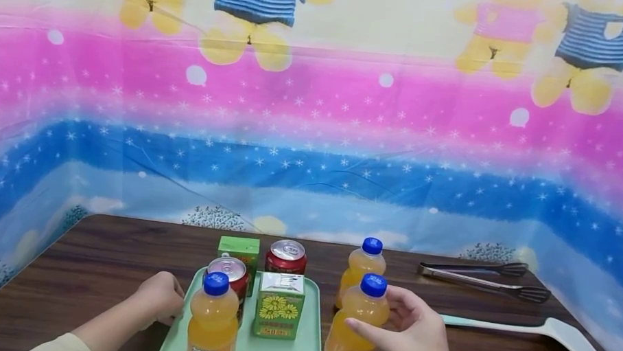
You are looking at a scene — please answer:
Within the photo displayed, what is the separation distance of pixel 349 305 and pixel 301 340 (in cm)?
14.9

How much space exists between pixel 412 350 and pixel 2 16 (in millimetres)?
712

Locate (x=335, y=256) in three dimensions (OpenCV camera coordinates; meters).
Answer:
(0.051, 0.189, 0.735)

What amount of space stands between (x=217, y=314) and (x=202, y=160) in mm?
385

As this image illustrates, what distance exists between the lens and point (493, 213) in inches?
30.76

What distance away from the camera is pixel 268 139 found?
2.301ft

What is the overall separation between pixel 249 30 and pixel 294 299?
512 millimetres

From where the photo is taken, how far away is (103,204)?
71.5 centimetres

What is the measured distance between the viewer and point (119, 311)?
1.242ft

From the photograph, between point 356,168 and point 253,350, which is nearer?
point 253,350

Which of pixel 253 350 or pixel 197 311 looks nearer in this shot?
pixel 197 311

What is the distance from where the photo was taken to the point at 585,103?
2.316 feet

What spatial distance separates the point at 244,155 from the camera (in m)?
0.708

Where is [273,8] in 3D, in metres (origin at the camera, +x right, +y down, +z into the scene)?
(-0.069, -0.337, 0.619)

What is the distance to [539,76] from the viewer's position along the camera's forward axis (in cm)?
68.4

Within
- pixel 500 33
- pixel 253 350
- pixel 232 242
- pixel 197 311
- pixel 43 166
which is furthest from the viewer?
pixel 500 33

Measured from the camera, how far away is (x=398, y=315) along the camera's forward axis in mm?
443

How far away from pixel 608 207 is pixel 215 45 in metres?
0.793

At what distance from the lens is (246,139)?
0.695 meters

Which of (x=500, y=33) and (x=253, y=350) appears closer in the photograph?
(x=253, y=350)

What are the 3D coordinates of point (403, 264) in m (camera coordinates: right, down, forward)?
(0.195, 0.212, 0.756)

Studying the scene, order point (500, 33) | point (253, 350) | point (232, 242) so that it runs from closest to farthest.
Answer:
point (253, 350), point (232, 242), point (500, 33)

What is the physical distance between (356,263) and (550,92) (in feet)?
1.792
